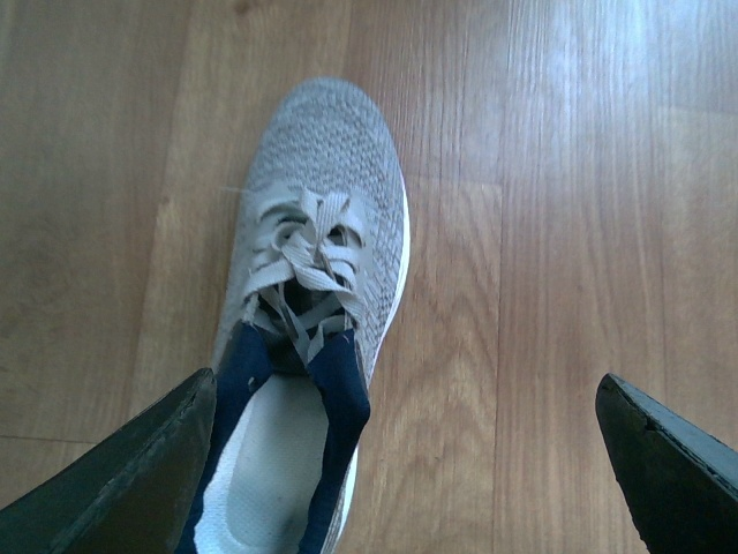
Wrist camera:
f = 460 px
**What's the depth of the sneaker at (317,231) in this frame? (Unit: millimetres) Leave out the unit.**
178

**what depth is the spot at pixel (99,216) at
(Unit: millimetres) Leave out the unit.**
267

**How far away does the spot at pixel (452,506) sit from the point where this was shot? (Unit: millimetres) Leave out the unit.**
256

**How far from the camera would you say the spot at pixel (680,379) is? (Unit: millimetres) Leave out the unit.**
280

